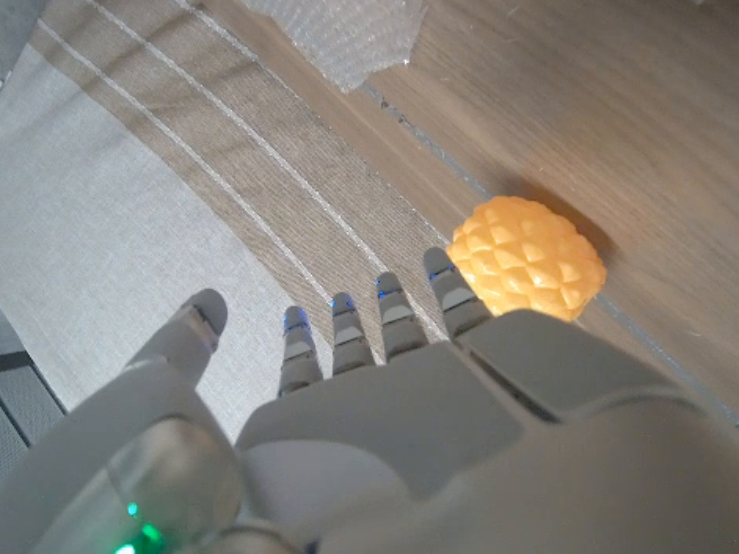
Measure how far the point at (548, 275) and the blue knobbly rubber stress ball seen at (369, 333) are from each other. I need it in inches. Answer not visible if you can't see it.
not visible
Give me the depth of the bubble wrap. I need it in inches. Answer not visible if you can't see it.
Depth: 11.5 inches.
